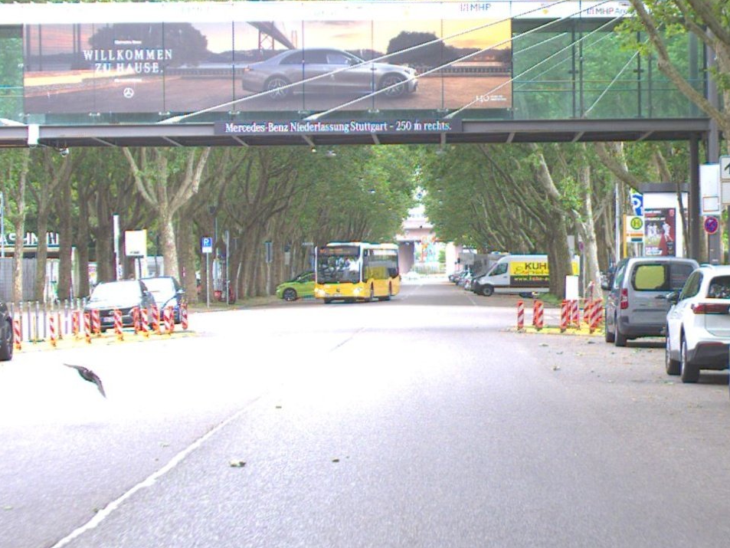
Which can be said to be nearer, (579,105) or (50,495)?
(50,495)

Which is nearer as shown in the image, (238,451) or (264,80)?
(238,451)

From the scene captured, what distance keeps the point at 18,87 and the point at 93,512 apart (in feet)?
163

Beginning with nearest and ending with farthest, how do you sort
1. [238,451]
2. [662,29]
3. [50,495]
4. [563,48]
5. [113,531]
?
[113,531]
[50,495]
[238,451]
[662,29]
[563,48]

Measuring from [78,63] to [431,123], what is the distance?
29.0 ft

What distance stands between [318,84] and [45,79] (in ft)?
21.9

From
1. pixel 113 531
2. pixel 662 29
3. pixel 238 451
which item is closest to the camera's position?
pixel 113 531

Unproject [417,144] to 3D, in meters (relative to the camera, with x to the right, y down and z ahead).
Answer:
(1.37, -3.37, 69.00)

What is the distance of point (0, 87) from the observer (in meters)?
65.2

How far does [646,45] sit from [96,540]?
46.1 meters

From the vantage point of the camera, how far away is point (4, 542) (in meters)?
14.8

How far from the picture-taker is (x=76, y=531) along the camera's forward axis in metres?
15.2

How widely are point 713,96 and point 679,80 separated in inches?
268

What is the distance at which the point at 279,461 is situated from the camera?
2073 centimetres

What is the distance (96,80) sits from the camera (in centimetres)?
6488

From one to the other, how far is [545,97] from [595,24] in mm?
4788

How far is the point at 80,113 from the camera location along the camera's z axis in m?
64.9

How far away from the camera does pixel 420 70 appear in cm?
6453

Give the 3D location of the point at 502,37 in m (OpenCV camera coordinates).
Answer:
(3.39, -5.79, 64.49)

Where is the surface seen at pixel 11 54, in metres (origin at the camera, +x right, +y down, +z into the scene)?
(-8.67, -5.36, 65.19)

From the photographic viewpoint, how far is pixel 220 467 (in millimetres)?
19986

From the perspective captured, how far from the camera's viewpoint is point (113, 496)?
57.9 feet

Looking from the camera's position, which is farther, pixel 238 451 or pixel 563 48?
pixel 563 48
